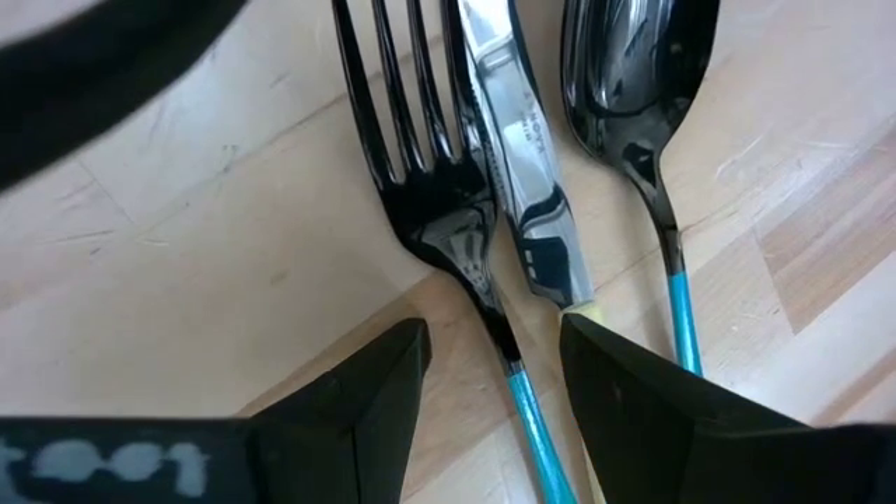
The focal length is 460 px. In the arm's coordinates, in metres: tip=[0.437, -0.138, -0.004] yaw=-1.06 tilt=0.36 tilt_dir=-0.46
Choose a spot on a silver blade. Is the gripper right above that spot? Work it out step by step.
Silver blade: pixel (562, 263)
Where the gripper would land: (492, 335)
Offset right in the image ≈ 0.012 m
Offset up in the image ≈ 0.018 m
Image right, in the arm's axes = (cos(yaw), sin(yaw)) = (cos(-1.06), sin(-1.06)) = (0.489, -0.872)
Image up, in the arm's axes = (-sin(yaw), cos(yaw)) = (0.872, 0.489)
Move = offset right × image right + offset up × image up = 0.012 × (0.489, -0.872) + 0.018 × (0.872, 0.489) = (0.022, -0.002) m
Target = tip + move = (0.437, -0.138) + (0.022, -0.002) = (0.459, -0.140) m
Length of the move = √(0.022² + (-0.002)²) = 0.022 m
Lined up (within 0.02 m)? 0.022 ≥ 0.02, so no
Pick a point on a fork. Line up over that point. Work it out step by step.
Fork: pixel (440, 205)
Where the gripper would land: (492, 335)
Offset right in the image ≈ -0.016 m
Offset up in the image ≈ 0.032 m
Image right, in the arm's axes = (cos(yaw), sin(yaw)) = (cos(-1.06), sin(-1.06)) = (0.489, -0.872)
Image up, in the arm's axes = (-sin(yaw), cos(yaw)) = (0.872, 0.489)
Move = offset right × image right + offset up × image up = -0.016 × (0.489, -0.872) + 0.032 × (0.872, 0.489) = (0.020, 0.030) m
Target = tip + move = (0.437, -0.138) + (0.020, 0.030) = (0.457, -0.108) m
Length of the move = √(0.020² + 0.030²) = 0.036 m
Already lined up (within 0.02 m)? 0.036 ≥ 0.02, so no
